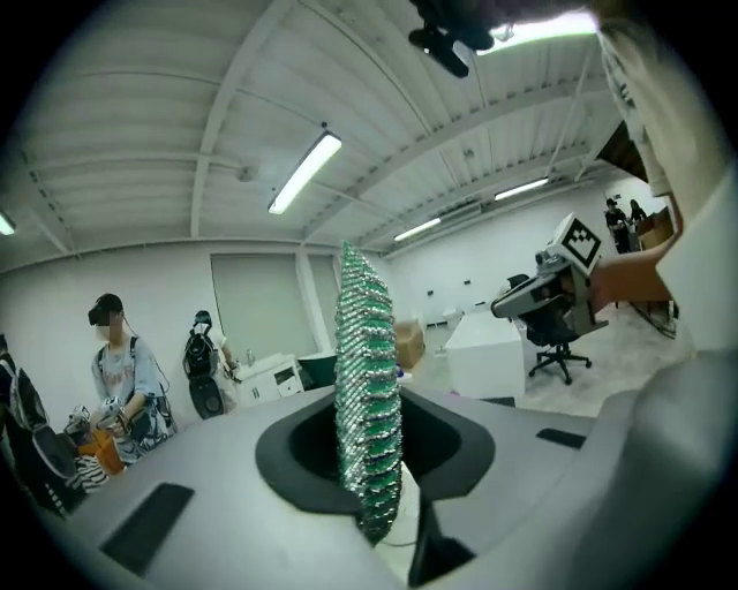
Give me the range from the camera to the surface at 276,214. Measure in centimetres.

Depth: 236.6 cm.

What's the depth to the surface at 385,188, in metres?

Estimated at 2.485 m.

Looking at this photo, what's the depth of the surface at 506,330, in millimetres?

Approximately 1556 mm.

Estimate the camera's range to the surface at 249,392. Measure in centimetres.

Close to 167.8 cm.

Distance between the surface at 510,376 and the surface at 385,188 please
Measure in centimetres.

About 296.5 cm.

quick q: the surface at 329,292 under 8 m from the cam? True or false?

True.

